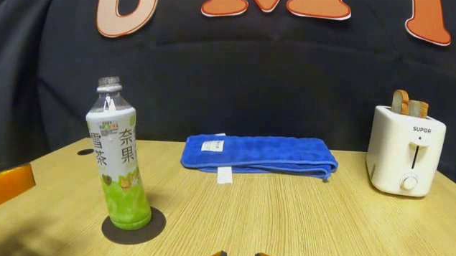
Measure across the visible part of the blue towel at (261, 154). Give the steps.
True span: about 36.6 cm
Edge pixels: (184, 149), (335, 160)
Apparent span = sqrt((335 - 184)^2 + (160 - 149)^2) = 151 px
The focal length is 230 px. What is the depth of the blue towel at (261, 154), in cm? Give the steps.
Depth = focal length * true span / apparent span = 230 * 36.6 / 151 = 55.7 cm
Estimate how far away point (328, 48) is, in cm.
48.2
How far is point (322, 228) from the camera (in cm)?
29.1
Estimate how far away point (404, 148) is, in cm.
32.9
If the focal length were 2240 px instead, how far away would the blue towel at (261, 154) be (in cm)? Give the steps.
Depth = focal length * true span / apparent span = 2240 * 36.6 / 151 = 542.9 cm
